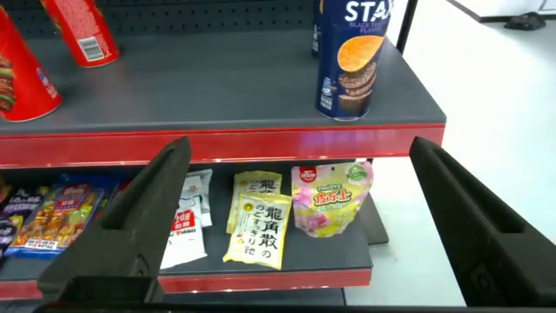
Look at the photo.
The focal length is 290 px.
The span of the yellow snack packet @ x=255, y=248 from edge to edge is 120 millimetres.
